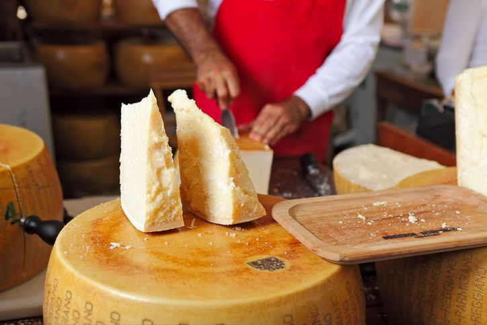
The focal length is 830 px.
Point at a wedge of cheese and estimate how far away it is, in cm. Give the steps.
Position in the image: (148, 169)
Opposite edges: (138, 102), (156, 230)
Apparent span = sqrt((156 - 138)^2 + (230 - 102)^2) = 129 px
Real span: about 17.5 cm
Distance from the camera = focal length * real span / apparent span = 830 * 17.5 / 129 = 112.6 cm
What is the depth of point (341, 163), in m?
1.532
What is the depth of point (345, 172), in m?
1.488
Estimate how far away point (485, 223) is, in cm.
114.8
